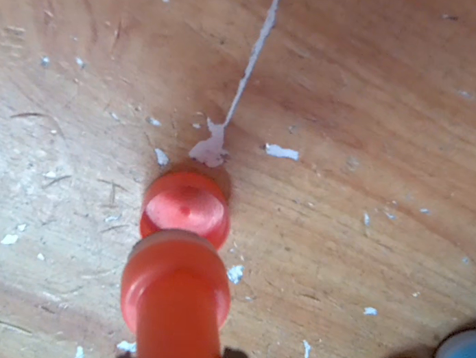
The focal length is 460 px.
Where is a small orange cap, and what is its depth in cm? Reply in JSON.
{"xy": [184, 206], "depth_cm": 12.6}
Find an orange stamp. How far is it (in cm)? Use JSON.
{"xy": [173, 306], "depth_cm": 9.5}
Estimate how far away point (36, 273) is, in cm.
14.7
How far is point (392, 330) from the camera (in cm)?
16.2
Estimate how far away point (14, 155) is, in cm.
13.1
